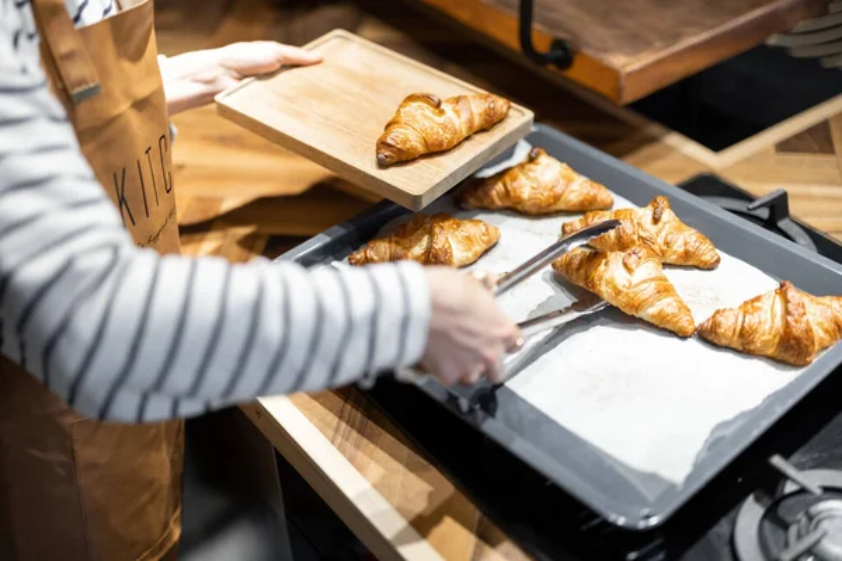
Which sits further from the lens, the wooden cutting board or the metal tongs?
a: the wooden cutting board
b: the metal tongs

a

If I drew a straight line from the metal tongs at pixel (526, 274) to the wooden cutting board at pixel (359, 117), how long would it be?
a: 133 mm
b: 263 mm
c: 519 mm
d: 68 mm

b

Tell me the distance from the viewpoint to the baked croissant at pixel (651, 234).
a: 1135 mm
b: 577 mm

a

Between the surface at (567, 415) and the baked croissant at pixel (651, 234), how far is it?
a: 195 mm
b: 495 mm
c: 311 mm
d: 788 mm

a

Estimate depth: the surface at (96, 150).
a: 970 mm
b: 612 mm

a

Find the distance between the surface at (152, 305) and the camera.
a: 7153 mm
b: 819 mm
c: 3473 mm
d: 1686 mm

b

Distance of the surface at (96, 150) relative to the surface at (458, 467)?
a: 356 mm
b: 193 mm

a

